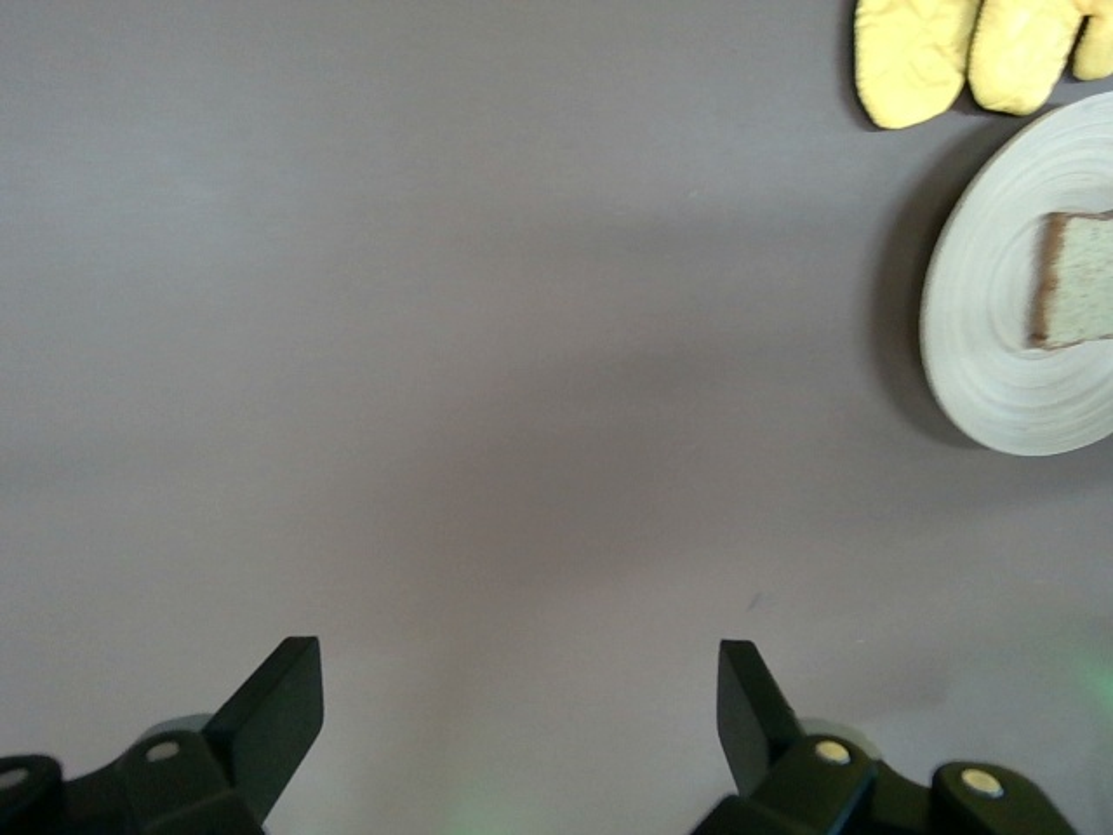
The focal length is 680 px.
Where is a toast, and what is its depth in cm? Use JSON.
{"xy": [1082, 279], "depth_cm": 56.9}
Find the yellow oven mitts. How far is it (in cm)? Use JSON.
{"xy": [967, 53], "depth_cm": 50.7}
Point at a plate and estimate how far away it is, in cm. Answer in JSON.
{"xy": [992, 333], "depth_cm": 58.7}
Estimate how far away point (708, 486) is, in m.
0.593
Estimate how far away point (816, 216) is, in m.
0.538
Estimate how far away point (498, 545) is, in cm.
56.6
